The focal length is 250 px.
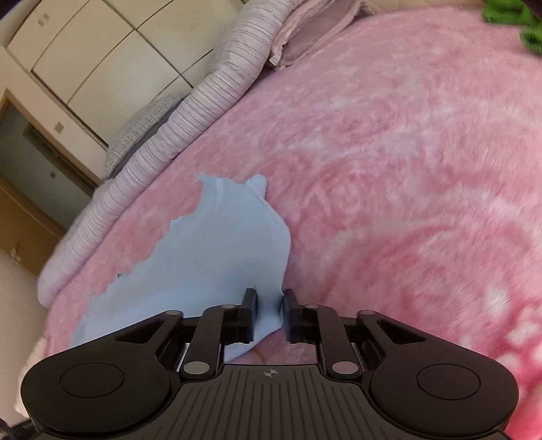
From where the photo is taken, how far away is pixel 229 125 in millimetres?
564

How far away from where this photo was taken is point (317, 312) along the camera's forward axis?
0.09 m

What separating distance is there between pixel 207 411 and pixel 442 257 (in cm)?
13.7

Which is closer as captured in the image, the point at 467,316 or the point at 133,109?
the point at 467,316

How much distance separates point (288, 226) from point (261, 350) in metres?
0.11

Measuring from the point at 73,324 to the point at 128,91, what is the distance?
1801mm

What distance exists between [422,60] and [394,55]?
75 mm

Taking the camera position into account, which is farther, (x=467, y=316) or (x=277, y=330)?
(x=277, y=330)

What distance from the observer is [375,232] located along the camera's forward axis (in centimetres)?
16.1

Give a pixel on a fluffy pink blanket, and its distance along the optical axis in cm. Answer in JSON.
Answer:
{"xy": [389, 152], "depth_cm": 19.6}

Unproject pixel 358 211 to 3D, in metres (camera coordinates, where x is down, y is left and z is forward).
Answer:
(-0.018, -0.066, 0.182)

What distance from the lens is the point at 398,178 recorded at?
174 millimetres

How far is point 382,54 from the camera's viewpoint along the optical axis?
1.115ft

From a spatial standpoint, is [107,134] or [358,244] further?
[107,134]

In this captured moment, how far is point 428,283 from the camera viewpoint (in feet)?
0.38

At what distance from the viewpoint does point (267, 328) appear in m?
0.14

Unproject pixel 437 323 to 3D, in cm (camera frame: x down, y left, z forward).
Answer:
(4.4, -8.4, 10.2)

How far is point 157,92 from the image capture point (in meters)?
1.63

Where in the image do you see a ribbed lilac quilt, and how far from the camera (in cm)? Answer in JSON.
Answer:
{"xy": [216, 88], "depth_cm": 61.4}
